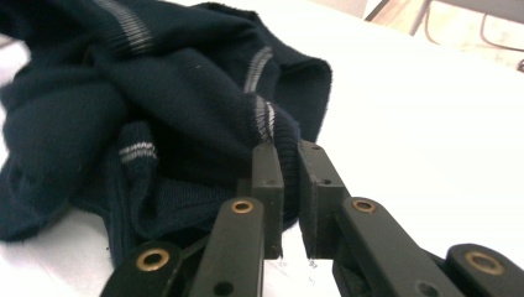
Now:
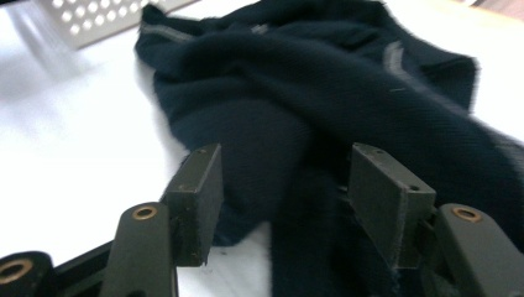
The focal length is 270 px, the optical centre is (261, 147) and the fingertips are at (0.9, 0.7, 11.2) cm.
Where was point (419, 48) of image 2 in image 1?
[283, 51]
